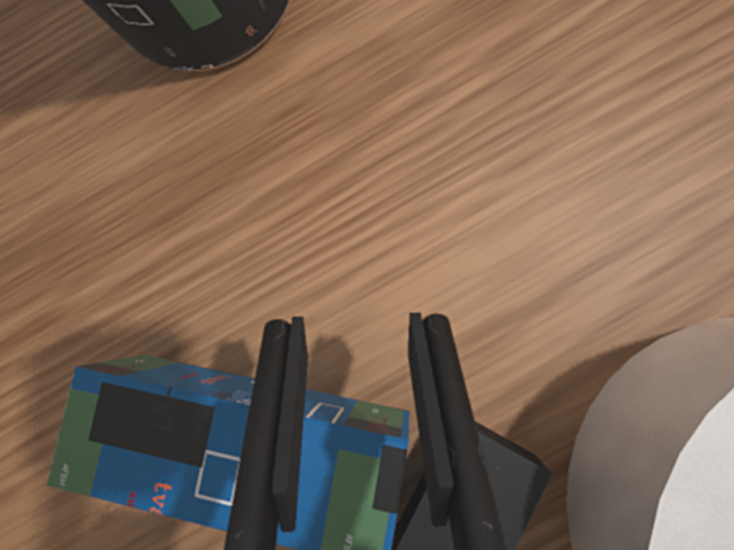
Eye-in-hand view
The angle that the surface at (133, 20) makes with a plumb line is 0 deg.
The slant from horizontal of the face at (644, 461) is 90 deg.
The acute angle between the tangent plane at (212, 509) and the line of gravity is 90 deg.
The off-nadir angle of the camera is 6 deg.
